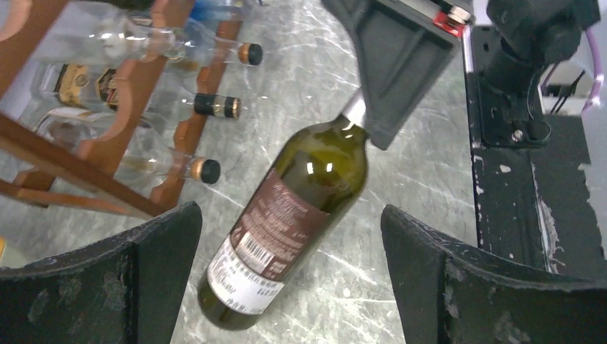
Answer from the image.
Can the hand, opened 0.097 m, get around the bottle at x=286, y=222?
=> yes
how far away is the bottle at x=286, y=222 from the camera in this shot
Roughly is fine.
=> about 0.22 m
